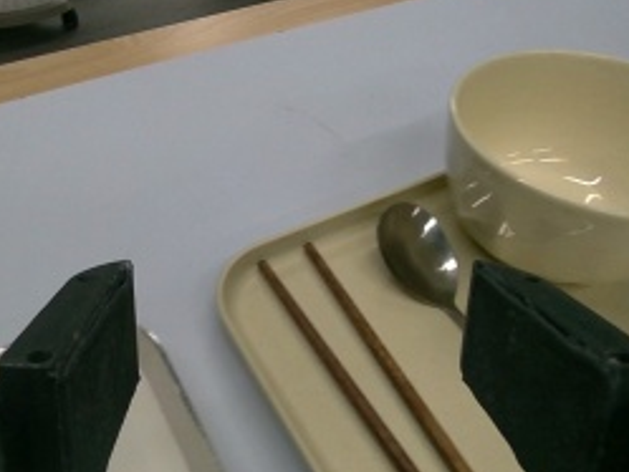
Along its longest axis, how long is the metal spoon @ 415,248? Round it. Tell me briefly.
About 5 cm, I think.
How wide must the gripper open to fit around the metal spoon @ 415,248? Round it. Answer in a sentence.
It's about 3 cm across.
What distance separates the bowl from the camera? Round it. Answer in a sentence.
That's 28 cm.
